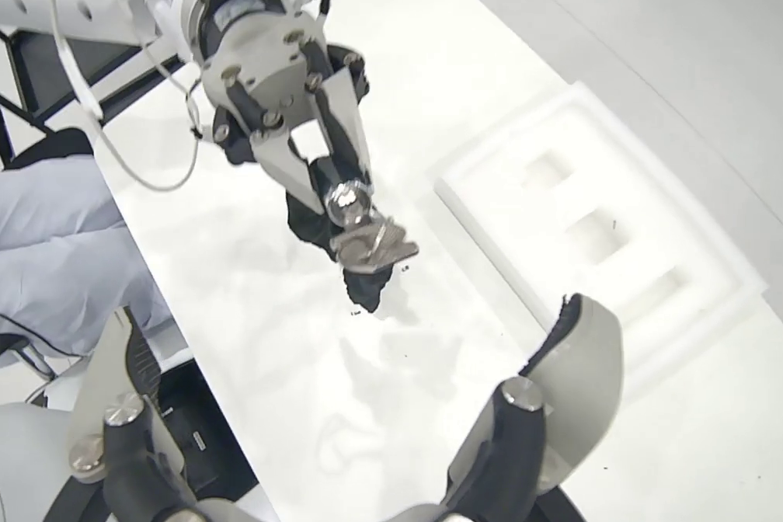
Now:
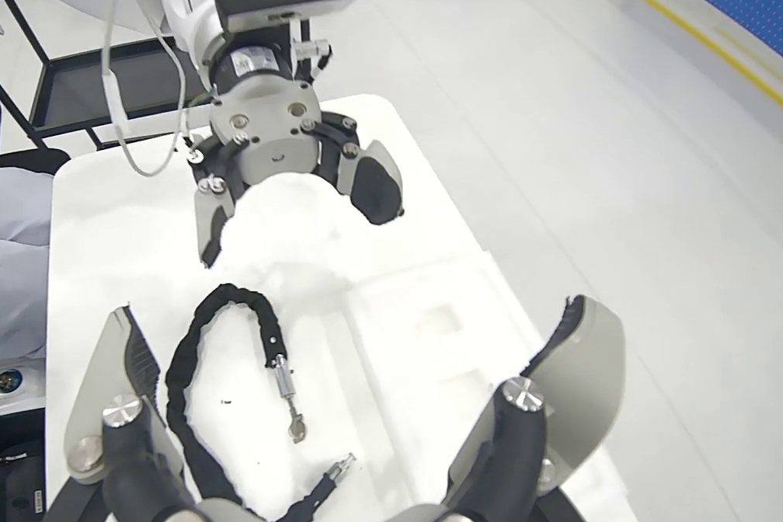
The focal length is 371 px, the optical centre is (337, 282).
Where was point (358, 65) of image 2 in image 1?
out of view
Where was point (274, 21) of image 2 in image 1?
moved
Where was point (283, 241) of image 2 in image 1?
hidden
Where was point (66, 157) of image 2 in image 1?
[80, 132]
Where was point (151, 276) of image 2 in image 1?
[234, 220]
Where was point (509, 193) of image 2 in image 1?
[541, 7]
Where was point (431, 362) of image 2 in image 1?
[547, 217]
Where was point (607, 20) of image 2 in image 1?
out of view
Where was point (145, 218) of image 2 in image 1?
[201, 164]
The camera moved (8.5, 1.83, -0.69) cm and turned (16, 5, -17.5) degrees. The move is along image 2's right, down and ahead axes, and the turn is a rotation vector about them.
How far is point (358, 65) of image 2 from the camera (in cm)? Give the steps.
Same point in image 1: out of view, so can't triangulate
Estimated depth ≈ 167.7 cm
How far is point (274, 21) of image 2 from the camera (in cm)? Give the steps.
Same point in image 1: it moved, so can't triangulate
Estimated depth ≈ 17.9 cm
